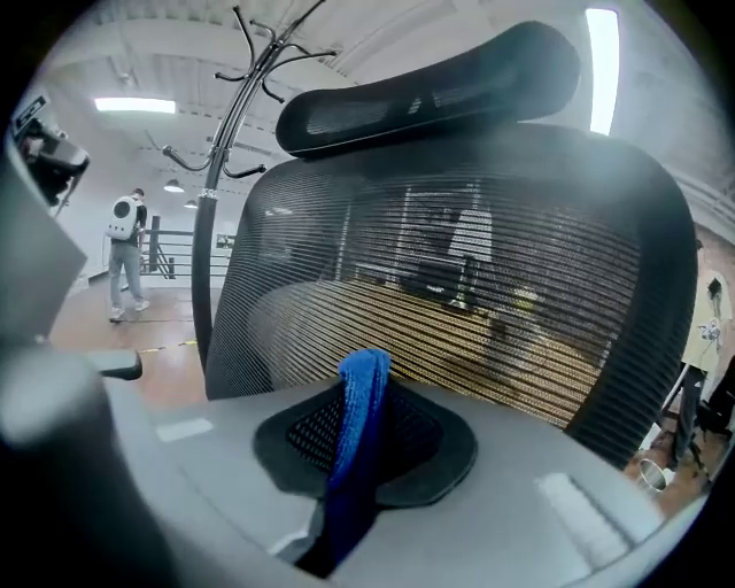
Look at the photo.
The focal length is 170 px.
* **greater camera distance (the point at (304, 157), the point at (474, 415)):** The point at (304, 157)
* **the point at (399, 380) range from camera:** 9.2 cm
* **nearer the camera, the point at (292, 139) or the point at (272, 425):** The point at (272, 425)
